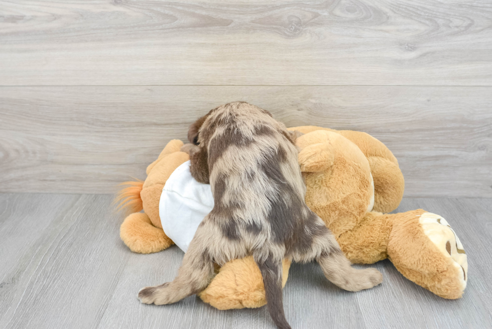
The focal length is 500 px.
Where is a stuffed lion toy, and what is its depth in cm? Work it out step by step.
Pixel: (332, 194)
Edge pixels: (116, 199), (450, 226)
Span in pixels = √((450 - 116)² + (226 - 199)²) = 335 px
Physical span ≈ 50.0 cm
Distance = focal length × physical span / span in pixels = 500 × 50.0 / 335 = 74.6 cm
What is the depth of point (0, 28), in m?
0.87
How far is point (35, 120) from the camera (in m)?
0.94
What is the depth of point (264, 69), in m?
0.86
